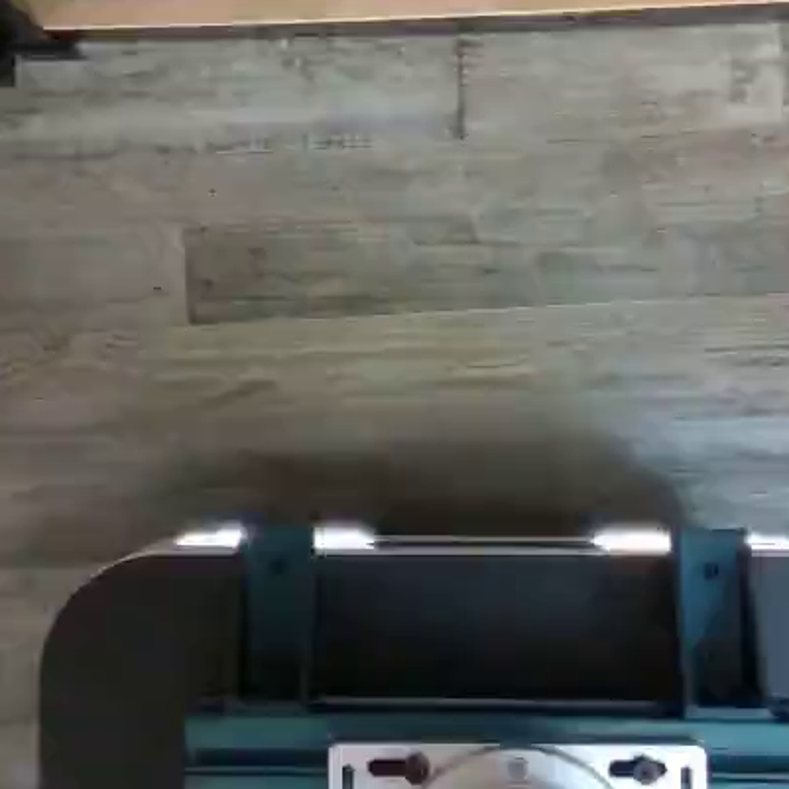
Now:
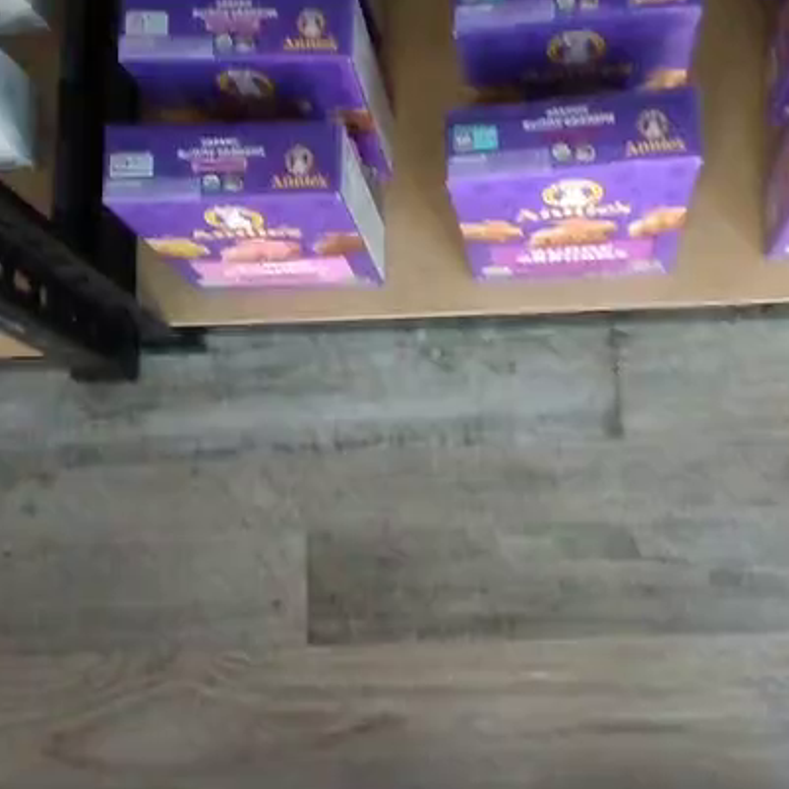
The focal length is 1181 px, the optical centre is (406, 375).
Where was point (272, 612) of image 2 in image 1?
[155, 297]
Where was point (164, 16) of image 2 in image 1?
out of view
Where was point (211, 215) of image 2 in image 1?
out of view
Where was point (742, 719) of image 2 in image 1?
[559, 373]
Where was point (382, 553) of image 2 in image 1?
[253, 244]
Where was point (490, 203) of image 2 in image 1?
out of view
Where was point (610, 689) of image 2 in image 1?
[451, 354]
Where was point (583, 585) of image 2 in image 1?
[429, 268]
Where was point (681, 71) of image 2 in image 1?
out of view
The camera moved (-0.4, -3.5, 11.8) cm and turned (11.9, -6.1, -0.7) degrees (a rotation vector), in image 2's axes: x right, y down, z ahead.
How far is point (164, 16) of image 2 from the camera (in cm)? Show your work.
Match in image 1: out of view, so can't triangulate
Estimated depth ≈ 69.1 cm
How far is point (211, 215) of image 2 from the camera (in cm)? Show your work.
Match in image 1: out of view, so can't triangulate
Estimated depth ≈ 69.3 cm
